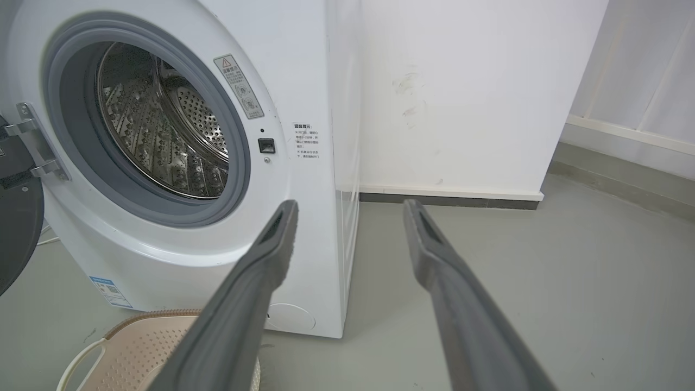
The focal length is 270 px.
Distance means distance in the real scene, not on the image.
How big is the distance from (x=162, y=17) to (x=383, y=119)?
2.297ft

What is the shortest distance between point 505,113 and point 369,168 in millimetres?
483

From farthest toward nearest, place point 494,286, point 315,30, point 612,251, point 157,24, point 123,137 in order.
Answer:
point 612,251, point 494,286, point 123,137, point 157,24, point 315,30

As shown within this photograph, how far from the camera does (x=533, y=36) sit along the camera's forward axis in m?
0.733

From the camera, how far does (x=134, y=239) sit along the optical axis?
524 millimetres

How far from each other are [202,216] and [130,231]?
0.597ft

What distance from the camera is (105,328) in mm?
640

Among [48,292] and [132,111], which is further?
[48,292]

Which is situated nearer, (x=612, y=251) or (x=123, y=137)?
(x=123, y=137)

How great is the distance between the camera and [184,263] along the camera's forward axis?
1.697 feet

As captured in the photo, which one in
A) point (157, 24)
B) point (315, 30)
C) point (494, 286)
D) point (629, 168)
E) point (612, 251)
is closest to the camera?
point (315, 30)

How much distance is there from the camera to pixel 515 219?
964mm

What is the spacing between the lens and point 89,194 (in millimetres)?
482

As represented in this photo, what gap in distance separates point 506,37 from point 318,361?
973mm

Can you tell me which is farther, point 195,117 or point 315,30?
point 195,117

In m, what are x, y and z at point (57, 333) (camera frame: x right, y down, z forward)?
(-0.720, 0.356, 0.630)

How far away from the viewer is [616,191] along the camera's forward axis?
106.8cm

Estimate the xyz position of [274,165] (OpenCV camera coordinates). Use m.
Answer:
(-0.102, -0.039, 0.391)

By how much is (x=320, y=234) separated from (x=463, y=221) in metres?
0.717

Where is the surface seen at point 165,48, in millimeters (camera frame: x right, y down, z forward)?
(-220, -177, 323)

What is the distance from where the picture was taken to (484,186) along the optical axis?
38.84 inches

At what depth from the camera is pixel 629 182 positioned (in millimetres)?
1047

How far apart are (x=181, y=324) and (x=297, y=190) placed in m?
0.396
